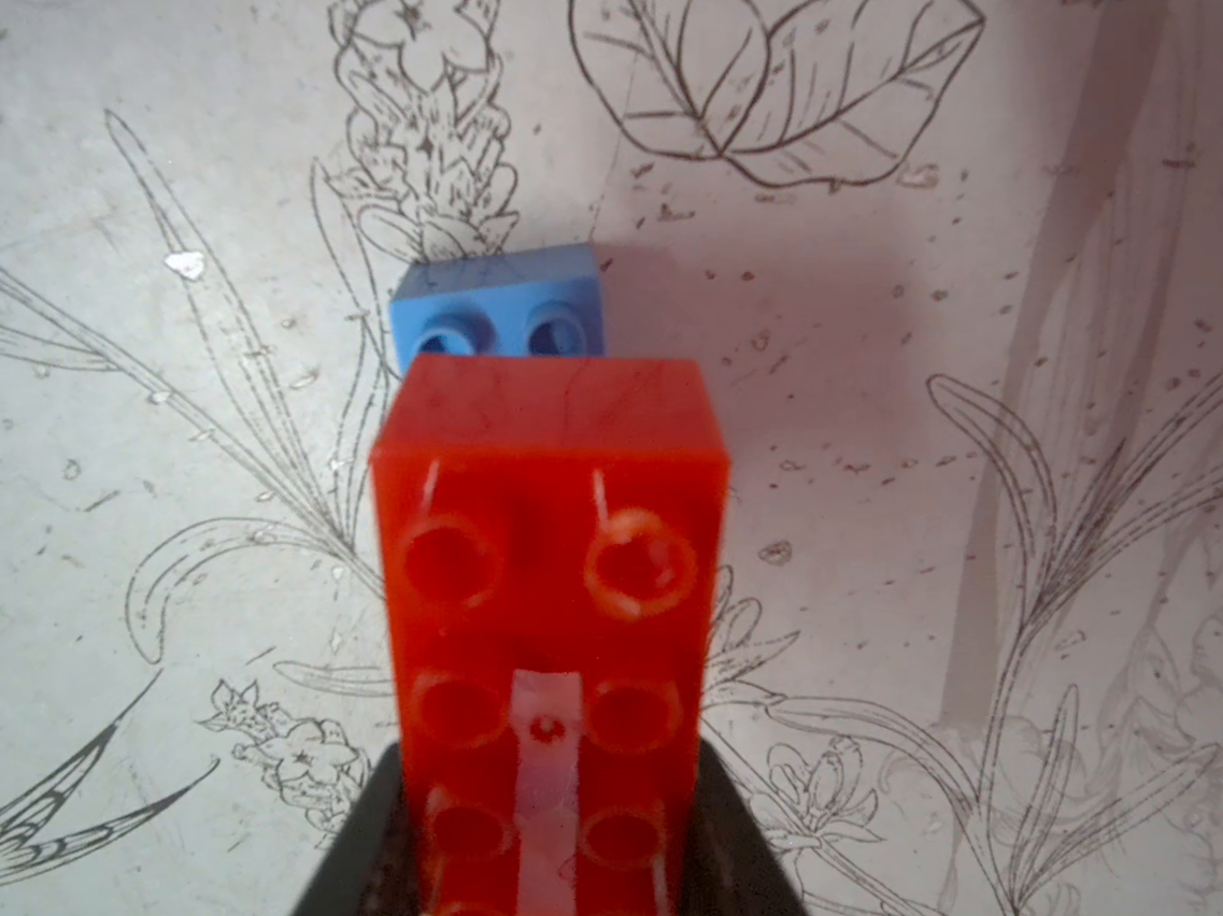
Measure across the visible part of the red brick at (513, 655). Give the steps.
Physical size ≈ 3.0 cm
Opposite edges: (391, 651), (706, 662)
Apparent size = √((706 - 391)² + (662 - 651)²) = 315 px
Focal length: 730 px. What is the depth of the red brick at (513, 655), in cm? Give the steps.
Depth = focal length × physical size / apparent size = 730 × 3.0 / 315 = 7.0 cm
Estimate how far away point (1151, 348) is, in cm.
13.2
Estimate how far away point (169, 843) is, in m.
0.172
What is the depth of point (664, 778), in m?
0.075
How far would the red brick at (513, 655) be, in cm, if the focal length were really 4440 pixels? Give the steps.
Depth = focal length × physical size / apparent size = 4440 × 3.0 / 315 = 42.3 cm
